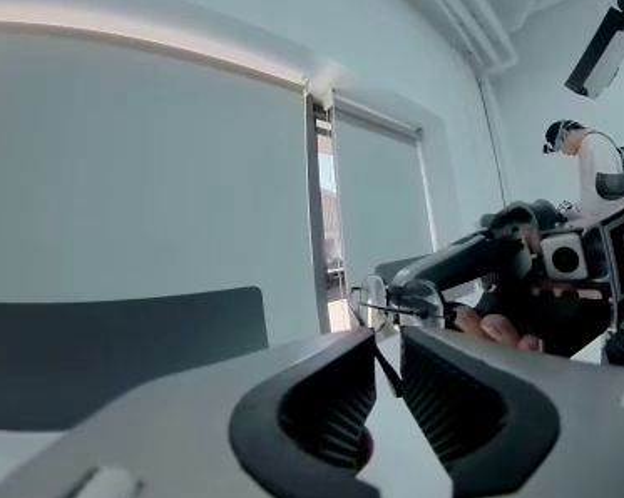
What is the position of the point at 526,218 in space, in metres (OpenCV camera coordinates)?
(0.153, -0.018, 0.138)

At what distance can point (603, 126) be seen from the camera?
92.1 cm

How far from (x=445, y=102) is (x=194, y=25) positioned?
1304 millimetres

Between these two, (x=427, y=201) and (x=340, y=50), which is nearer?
(x=340, y=50)

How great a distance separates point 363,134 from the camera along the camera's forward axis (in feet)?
3.391

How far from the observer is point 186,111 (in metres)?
0.652

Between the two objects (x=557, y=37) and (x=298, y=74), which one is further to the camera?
(x=557, y=37)

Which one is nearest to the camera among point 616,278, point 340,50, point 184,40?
point 616,278

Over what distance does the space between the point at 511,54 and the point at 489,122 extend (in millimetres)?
757

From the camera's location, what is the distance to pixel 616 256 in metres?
0.075

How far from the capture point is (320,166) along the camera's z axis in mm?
956

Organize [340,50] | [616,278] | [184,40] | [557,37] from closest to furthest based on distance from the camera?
[616,278], [184,40], [340,50], [557,37]

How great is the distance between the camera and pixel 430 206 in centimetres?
127.3

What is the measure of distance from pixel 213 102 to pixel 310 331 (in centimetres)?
75.6

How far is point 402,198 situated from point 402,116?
1.433 feet

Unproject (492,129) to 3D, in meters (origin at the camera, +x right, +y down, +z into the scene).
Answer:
(1.520, -1.034, 1.628)

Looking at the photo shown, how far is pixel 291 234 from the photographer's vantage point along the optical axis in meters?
0.812

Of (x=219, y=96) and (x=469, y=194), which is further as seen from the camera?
(x=469, y=194)

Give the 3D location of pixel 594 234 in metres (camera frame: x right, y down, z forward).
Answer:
(0.158, -0.001, 0.085)

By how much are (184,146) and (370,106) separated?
2.639 ft

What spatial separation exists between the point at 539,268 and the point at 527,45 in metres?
2.790

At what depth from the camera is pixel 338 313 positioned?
98.3 cm

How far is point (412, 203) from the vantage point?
1183 mm
